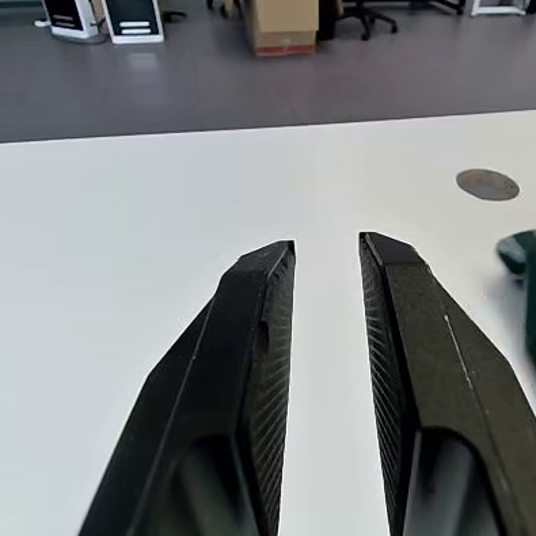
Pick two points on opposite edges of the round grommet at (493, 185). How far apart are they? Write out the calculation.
True size ≈ 5.3 cm
Opposite edges: (456, 178), (518, 191)
Size in the image = sqrt((518 - 456)^2 + (191 - 178)^2) = 63 px
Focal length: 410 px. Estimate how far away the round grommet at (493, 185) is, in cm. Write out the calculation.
Depth = focal length * true size / size in the image = 410 * 5.3 / 63 = 34.5 cm
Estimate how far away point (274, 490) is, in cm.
6.4
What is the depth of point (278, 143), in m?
0.407
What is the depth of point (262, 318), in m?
0.066
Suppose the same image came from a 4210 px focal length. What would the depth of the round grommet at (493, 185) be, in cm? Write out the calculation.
Depth = focal length * true size / size in the image = 4210 * 5.3 / 63 = 354.2 cm
